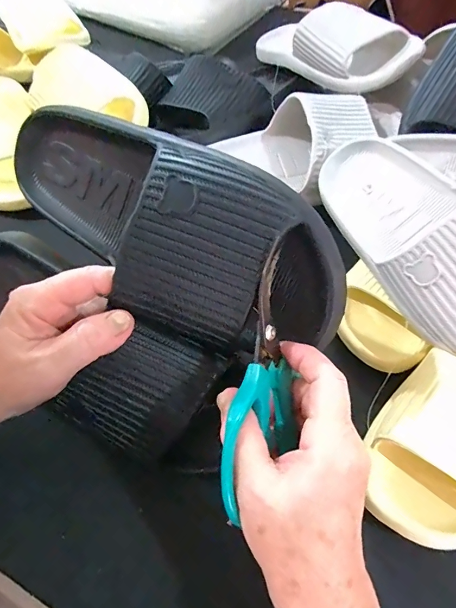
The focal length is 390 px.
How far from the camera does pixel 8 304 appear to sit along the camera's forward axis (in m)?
0.222

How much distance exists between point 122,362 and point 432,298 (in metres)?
0.227

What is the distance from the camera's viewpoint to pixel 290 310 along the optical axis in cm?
23.6

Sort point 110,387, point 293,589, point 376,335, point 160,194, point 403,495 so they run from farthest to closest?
point 376,335, point 403,495, point 110,387, point 160,194, point 293,589

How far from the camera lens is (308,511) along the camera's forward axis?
7.18 inches

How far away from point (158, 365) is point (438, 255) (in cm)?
21.2

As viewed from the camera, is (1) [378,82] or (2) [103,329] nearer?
(2) [103,329]

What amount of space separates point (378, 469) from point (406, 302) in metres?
0.130

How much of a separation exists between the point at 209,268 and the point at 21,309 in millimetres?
109

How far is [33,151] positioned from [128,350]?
18.4cm

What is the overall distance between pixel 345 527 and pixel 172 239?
16.8 cm

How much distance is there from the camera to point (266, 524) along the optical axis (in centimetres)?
18.8

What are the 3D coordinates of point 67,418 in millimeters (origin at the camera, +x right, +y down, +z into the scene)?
(-107, 76, 259)

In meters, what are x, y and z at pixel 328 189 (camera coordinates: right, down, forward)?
(0.100, -0.115, 0.392)

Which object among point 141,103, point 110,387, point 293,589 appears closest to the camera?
point 293,589

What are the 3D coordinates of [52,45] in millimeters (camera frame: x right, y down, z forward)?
(-255, -376, 568)

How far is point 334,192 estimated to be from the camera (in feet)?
1.269

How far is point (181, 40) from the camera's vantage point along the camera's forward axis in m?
0.628

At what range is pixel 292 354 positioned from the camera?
0.230m

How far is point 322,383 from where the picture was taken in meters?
0.208

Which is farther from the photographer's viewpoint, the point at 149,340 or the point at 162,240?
the point at 149,340

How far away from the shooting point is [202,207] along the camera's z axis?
21.5 centimetres
